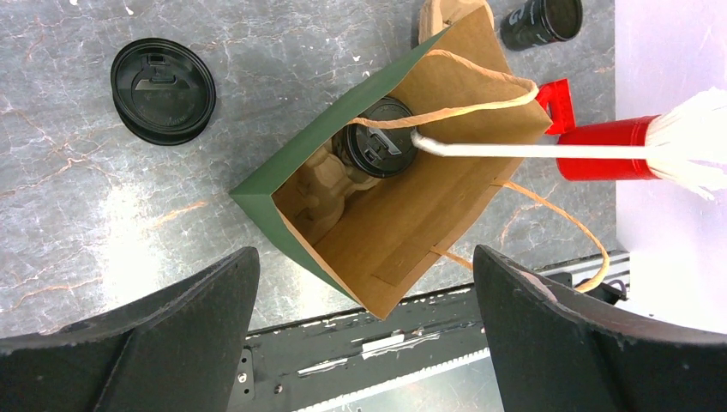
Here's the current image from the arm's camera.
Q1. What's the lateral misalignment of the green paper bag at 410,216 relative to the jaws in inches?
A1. Right 1.5 inches.

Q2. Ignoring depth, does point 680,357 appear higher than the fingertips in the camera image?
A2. No.

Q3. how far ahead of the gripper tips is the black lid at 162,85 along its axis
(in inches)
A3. About 9.7 inches.

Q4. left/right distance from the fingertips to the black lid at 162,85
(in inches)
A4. Left 8.0 inches.

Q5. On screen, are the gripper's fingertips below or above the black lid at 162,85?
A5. Below.

